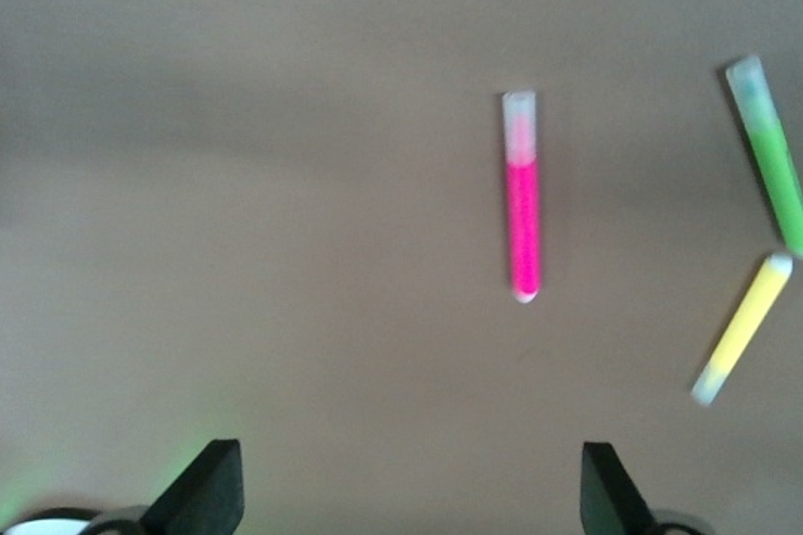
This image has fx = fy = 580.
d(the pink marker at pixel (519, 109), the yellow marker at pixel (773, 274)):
19.3 cm
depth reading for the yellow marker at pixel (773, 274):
34.8 cm
